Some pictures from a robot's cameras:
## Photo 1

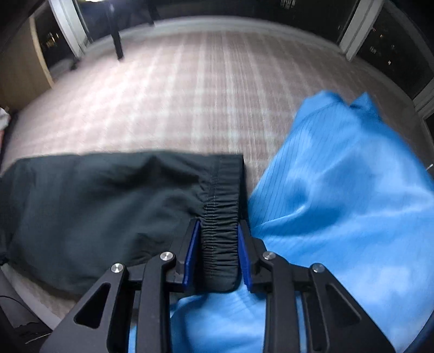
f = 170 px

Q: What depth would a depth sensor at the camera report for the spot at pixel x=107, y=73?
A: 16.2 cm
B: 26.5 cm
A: B
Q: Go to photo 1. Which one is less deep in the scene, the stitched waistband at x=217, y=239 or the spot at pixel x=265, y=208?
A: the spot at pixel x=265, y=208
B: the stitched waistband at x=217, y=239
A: B
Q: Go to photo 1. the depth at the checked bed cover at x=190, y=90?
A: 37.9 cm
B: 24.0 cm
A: B
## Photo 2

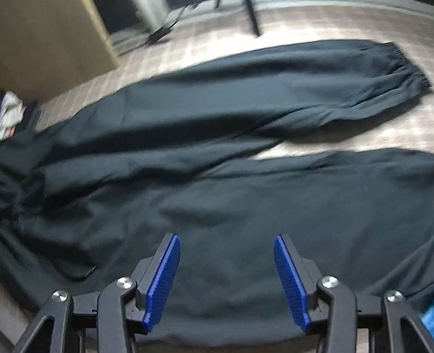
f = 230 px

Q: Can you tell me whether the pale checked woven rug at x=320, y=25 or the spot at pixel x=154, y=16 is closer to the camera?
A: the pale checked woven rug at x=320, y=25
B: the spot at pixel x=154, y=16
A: A
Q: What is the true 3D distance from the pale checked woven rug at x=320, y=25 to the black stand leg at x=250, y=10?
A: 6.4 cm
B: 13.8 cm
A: B
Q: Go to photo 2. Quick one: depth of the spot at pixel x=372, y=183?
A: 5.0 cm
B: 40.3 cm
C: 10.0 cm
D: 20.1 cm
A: D
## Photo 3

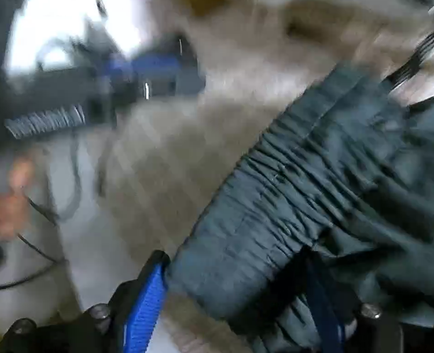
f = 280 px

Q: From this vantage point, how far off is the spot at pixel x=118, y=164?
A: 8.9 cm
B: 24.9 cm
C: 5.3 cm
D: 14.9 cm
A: B
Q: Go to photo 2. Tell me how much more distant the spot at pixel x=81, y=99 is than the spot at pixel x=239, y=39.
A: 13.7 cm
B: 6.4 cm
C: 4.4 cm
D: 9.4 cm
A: B
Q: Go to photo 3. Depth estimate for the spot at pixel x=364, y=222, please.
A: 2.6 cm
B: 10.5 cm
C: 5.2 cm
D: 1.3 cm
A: B
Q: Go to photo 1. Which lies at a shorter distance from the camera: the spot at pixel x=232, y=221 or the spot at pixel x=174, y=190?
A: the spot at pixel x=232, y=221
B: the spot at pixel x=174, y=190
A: A
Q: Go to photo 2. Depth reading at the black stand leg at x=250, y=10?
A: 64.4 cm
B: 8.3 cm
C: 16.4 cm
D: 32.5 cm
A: D
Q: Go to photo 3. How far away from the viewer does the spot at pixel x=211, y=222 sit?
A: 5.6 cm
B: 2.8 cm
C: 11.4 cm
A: C
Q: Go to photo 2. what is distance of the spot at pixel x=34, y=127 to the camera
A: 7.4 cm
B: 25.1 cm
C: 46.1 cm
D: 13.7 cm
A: C
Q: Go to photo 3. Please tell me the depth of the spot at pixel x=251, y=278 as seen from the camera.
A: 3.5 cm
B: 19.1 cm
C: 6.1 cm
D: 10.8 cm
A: D
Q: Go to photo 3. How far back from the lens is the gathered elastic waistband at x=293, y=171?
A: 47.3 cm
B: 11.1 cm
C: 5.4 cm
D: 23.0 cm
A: B
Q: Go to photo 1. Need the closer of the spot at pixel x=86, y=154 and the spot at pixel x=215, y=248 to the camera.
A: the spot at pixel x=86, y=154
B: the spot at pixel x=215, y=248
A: B
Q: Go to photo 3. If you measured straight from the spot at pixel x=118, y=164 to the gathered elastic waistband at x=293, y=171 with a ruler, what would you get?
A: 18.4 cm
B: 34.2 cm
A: A
